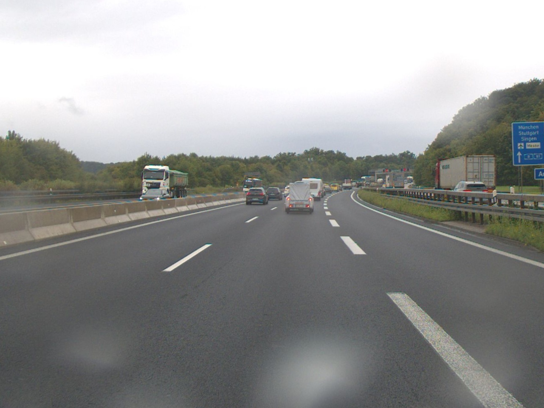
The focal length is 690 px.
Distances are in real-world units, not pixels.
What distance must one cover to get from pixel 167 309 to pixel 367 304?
2579 millimetres

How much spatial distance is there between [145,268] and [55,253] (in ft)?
13.2

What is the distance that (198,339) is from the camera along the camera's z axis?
7.15 m

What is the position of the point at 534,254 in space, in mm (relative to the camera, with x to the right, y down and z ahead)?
(6370, 1169, 16362)

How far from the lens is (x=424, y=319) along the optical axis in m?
8.05

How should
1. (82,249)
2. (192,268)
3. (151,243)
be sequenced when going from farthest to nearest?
(151,243) → (82,249) → (192,268)

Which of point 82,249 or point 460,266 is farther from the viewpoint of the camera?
point 82,249

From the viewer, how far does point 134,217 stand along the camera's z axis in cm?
3043

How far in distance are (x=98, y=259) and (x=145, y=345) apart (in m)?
8.51

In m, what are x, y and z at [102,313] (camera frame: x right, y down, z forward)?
(-2.09, 1.28, 8.63)

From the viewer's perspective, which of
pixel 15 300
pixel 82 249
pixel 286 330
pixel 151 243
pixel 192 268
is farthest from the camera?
pixel 151 243

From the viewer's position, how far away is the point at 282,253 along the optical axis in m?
16.2

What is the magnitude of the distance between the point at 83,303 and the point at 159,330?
2.13 meters

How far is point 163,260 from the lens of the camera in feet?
48.9

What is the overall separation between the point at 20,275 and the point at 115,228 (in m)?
13.4

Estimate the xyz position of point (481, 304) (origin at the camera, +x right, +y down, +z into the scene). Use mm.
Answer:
(2834, 1296, 9147)

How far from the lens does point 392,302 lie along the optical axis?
9.23 metres

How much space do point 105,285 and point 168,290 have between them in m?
1.19

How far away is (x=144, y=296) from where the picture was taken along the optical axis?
985 cm

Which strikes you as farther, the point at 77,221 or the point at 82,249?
the point at 77,221

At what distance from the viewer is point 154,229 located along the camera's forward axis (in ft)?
81.7

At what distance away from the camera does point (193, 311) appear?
875cm

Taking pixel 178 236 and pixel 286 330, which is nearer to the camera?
pixel 286 330
